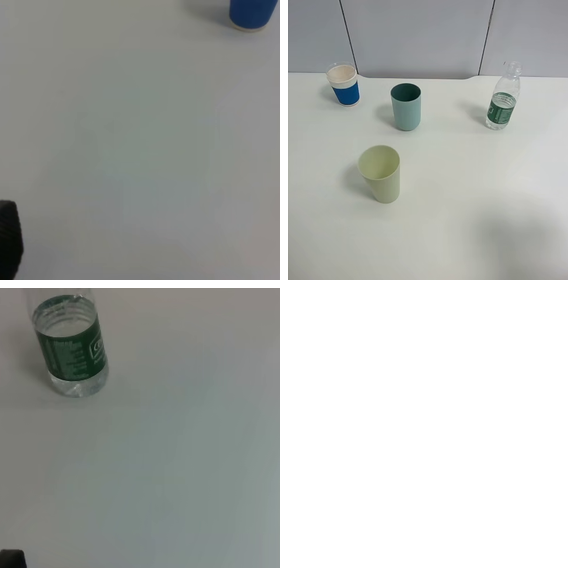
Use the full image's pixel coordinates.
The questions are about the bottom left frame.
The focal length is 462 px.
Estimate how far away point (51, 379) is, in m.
0.46
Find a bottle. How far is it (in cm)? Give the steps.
Location: (71, 348)
Edge pixels: (40, 344), (101, 331)
Span in pixels = √((101 − 40)² + (344 − 331)²) = 62 px
Actual span ≈ 5.6 cm
Distance from the camera = focal length × actual span ÷ span in pixels = 462 × 5.6 ÷ 62 = 41.7 cm
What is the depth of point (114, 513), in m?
0.39
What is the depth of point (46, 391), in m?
0.47
